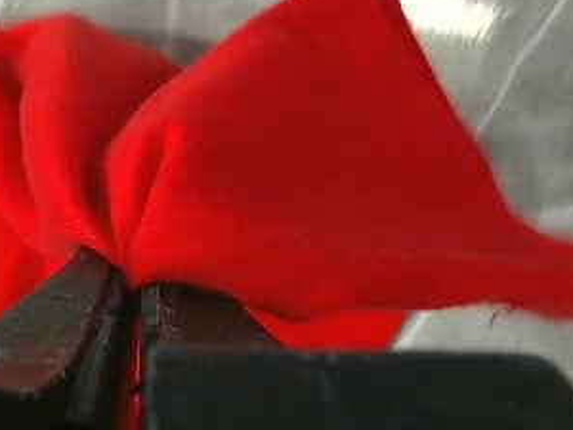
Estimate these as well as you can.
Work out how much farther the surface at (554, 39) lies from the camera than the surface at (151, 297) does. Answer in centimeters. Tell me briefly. Around 15.9 cm, I think.
